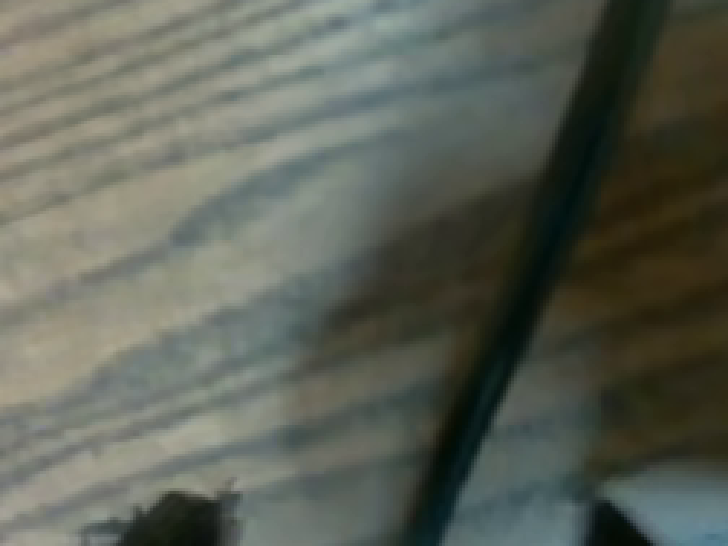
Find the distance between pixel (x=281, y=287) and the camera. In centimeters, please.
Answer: Somewhere near 11.9 centimeters.
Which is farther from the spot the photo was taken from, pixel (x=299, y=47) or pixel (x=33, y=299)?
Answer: Pixel (x=33, y=299) is farther.
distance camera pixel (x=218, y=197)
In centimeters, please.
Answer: I'd say 11.9 centimeters.
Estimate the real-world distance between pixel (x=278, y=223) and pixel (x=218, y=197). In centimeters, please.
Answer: It's about 0.9 centimeters.
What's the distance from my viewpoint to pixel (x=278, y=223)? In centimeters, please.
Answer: It's about 11.7 centimeters away.
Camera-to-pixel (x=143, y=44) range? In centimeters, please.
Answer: The camera is 11.7 centimeters from pixel (x=143, y=44).
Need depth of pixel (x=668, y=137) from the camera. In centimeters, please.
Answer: Approximately 9.9 centimeters.
